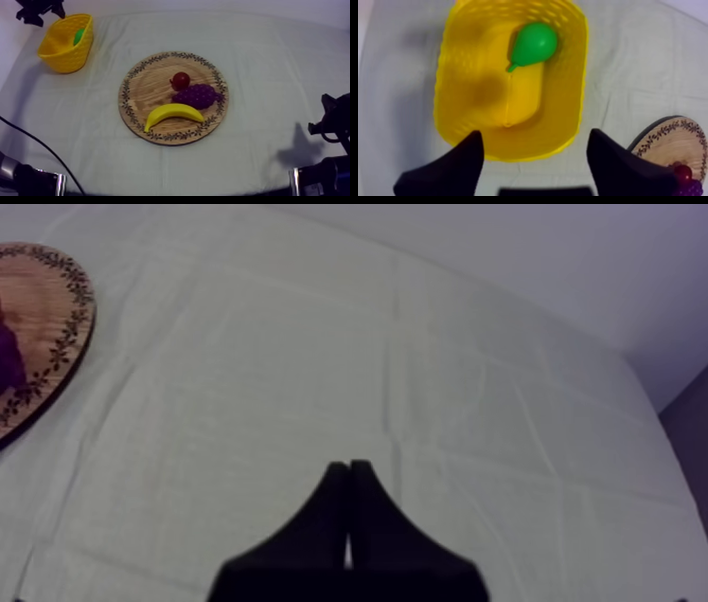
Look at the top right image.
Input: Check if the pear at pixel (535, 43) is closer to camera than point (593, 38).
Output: yes
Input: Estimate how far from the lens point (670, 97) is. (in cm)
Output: Roughly 38.2 cm from the viewpoint.
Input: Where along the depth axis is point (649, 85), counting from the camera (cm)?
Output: 37.8 cm from the camera.
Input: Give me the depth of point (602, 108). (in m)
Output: Point (602, 108) sits about 0.373 m away.
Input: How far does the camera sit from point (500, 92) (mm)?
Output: I'd estimate 351 mm.
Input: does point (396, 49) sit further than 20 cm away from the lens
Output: yes
